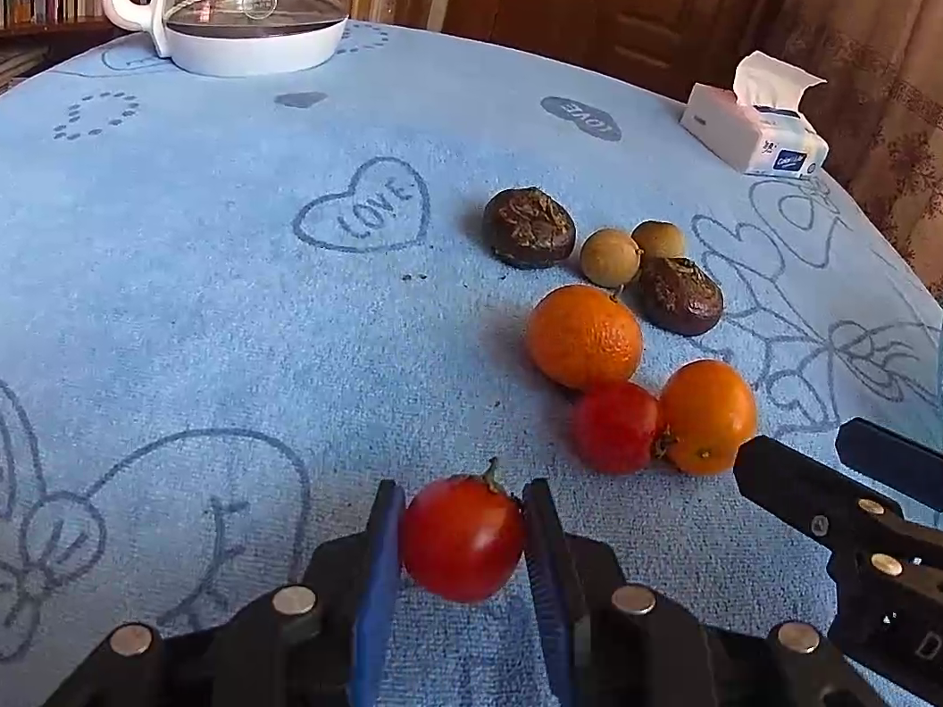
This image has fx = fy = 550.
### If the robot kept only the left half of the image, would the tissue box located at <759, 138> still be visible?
no

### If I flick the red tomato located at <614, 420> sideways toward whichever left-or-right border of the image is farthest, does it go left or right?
left

